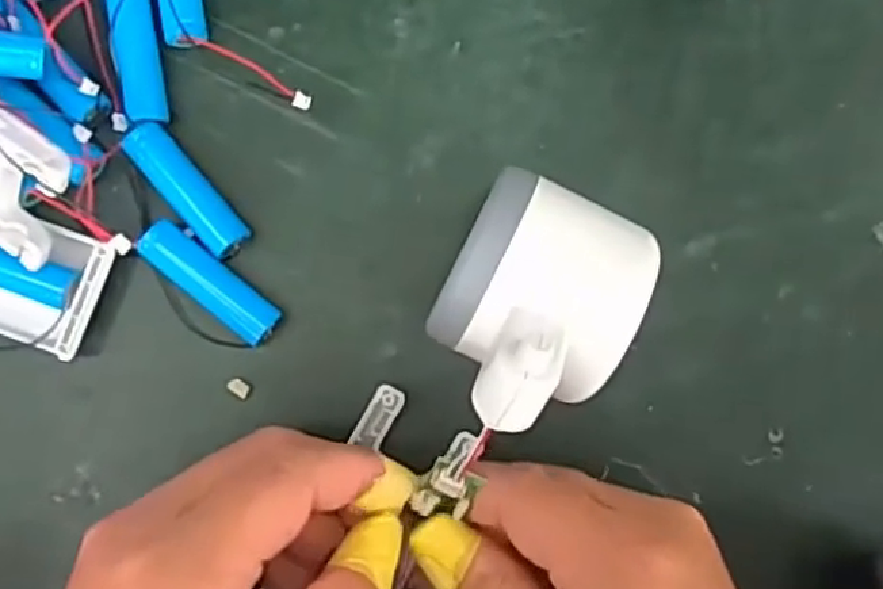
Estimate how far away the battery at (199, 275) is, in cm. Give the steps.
Edge pixels: (145, 230), (271, 335)
Actual size ≈ 5.4 cm
Apparent size = √((271 − 145)² + (335 − 230)²) = 164 px
Focal length ≈ 870 px
Distance = focal length × actual size / apparent size = 870 × 5.4 / 164 = 28.6 cm
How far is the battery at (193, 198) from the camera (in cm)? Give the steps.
Edge pixels: (132, 127), (236, 249)
Actual size ≈ 5.4 cm
Apparent size = √((236 − 132)² + (249 − 127)²) = 160 px
Distance = focal length × actual size / apparent size = 870 × 5.4 / 160 = 29.4 cm
